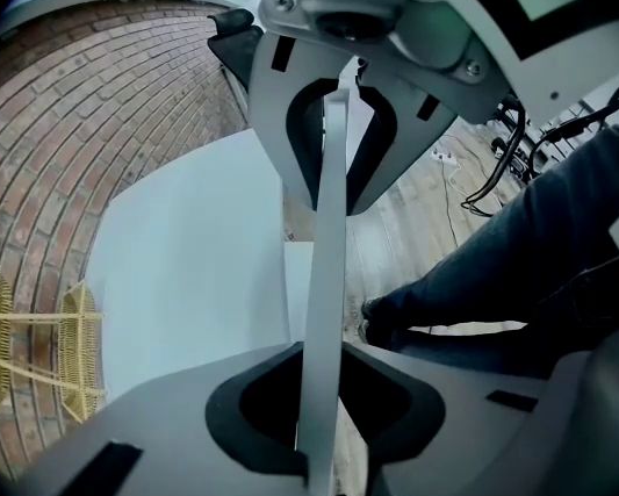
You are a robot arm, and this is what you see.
The camera is separated from the surface at <249, 207> by 9.4 in.
Between the surface at <453, 142> and the surface at <450, 213>, the one more in the foreground is the surface at <450, 213>.
The photo places the surface at <474, 167> at a depth of 41.1 in.
The depth at the surface at <175, 138> is 27.5 in.
As far as I can tell, the surface at <252, 150> is 11.6 in from the camera.
In camera coordinates, the surface at <446, 179> has a depth of 41.2 in.
The vector from the surface at <450, 213> to the surface at <252, 150> has a length of 47.2 in.
